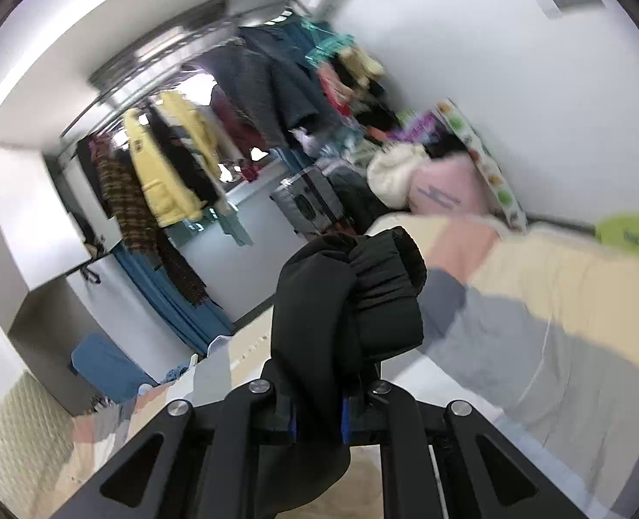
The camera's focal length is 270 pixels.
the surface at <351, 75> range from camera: 123.5 centimeters
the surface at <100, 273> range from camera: 136.8 centimeters
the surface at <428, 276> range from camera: 54.8 centimeters
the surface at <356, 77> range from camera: 123.2 centimeters
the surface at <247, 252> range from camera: 220.4 centimeters
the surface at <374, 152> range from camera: 157.4 centimeters
